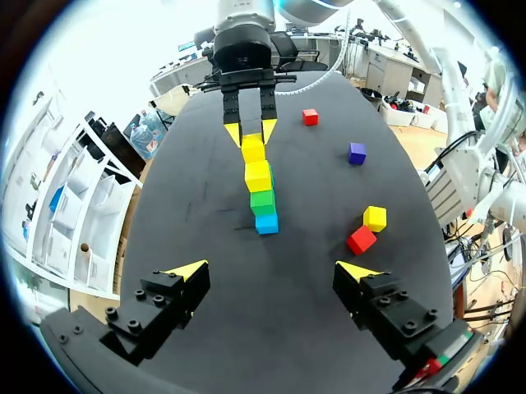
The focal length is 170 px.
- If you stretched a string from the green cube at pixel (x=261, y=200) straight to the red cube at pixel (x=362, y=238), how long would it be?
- 15.2 centimeters
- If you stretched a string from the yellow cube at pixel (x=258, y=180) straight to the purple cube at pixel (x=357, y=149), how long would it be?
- 20.9 centimeters
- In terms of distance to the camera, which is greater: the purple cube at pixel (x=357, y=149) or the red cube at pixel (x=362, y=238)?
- the purple cube
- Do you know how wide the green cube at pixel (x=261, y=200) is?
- 3.2 centimeters
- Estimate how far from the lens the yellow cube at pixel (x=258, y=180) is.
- 21.8 centimeters
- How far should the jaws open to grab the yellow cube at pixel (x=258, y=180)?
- 3.3 centimeters
